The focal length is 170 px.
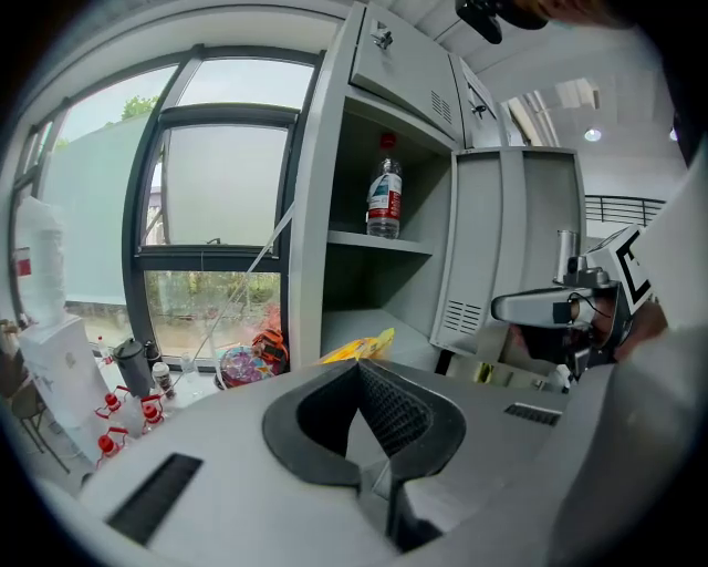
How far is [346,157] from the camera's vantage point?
0.393 m

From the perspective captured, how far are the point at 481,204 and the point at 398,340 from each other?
33.0 centimetres

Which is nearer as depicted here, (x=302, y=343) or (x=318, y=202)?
(x=318, y=202)

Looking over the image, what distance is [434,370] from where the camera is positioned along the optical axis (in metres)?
0.372

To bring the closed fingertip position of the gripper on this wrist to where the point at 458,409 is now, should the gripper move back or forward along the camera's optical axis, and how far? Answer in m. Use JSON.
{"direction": "back", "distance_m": 0.066}

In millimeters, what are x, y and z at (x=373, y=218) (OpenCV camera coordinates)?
(35, -121, 306)

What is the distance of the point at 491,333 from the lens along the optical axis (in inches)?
10.01

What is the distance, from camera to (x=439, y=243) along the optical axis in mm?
349

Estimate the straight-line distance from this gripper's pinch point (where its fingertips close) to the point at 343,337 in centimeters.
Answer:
24.6

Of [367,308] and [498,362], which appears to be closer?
[498,362]

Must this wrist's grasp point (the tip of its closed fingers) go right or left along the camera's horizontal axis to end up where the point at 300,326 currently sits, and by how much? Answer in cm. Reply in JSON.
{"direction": "left", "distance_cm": 8.1}

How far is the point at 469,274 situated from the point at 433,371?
25.5 centimetres

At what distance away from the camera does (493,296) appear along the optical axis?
0.830 ft

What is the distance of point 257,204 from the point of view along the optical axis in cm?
80.4

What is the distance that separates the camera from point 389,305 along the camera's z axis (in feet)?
1.716

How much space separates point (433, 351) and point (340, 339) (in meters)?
0.214

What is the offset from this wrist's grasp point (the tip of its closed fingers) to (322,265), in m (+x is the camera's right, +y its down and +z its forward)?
(-0.050, -0.075, 0.103)

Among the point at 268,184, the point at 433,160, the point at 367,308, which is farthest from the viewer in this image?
the point at 268,184

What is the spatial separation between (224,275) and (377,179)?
88.1 centimetres

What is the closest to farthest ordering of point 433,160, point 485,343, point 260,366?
point 485,343 < point 433,160 < point 260,366

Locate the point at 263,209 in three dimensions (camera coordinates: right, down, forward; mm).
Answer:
(-505, -400, 821)

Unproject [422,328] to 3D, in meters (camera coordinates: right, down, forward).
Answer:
(0.168, 0.116, 0.394)

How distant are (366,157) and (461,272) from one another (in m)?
0.376

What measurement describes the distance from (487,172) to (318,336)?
0.429m

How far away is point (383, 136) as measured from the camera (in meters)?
0.287

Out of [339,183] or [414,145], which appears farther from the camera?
[339,183]

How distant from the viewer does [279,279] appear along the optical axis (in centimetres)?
90.2
